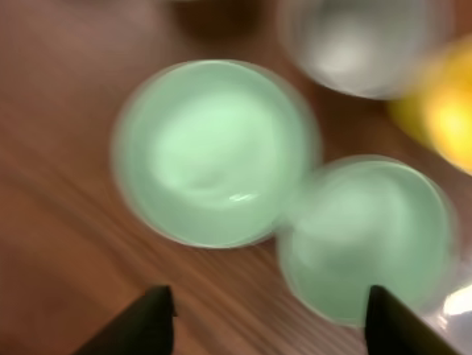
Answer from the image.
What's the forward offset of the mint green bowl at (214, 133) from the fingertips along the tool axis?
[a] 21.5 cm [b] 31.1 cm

a

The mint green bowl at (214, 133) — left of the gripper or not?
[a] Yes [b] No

a

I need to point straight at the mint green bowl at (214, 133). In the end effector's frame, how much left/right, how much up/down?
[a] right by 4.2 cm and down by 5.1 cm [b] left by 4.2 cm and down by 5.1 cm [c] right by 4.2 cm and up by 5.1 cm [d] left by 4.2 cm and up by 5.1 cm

b

